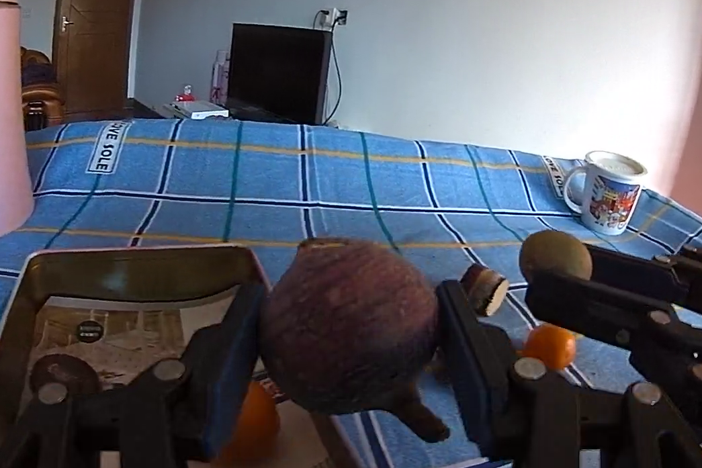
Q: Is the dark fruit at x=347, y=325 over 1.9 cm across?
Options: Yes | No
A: Yes
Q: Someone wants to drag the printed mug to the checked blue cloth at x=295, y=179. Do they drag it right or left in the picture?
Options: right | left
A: left
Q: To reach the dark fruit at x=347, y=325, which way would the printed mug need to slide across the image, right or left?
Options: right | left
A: left
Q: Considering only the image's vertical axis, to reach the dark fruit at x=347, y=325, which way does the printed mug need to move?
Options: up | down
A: down
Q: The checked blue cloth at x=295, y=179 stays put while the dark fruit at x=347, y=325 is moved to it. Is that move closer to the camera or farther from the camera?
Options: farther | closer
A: farther
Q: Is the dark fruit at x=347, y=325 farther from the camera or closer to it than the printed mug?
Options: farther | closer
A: closer
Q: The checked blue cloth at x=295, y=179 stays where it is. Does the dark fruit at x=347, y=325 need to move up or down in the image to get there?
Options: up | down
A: up
